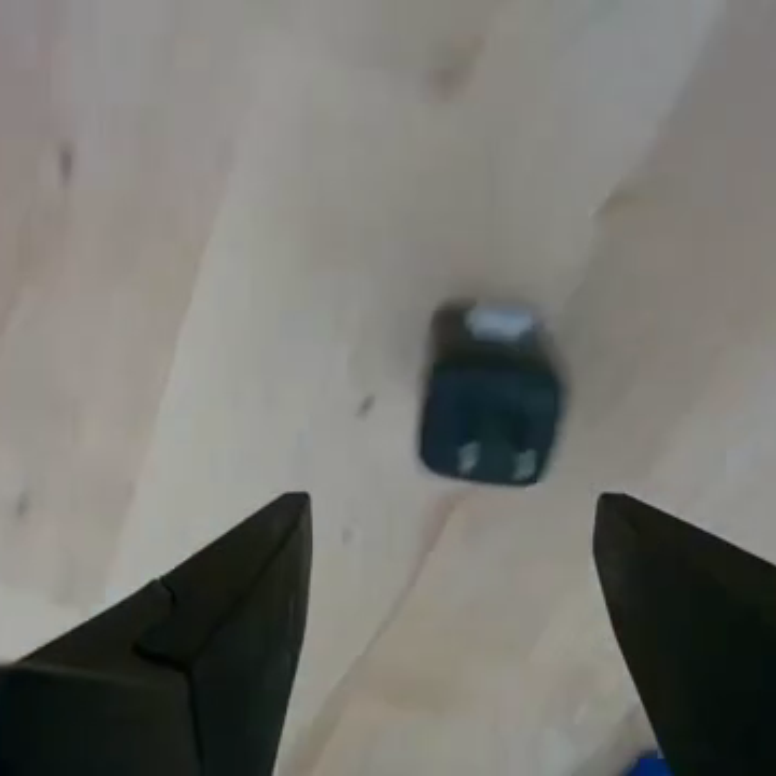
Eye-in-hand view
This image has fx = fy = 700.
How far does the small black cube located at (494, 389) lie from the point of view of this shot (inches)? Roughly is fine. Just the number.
6

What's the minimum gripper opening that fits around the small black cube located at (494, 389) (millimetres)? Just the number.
33

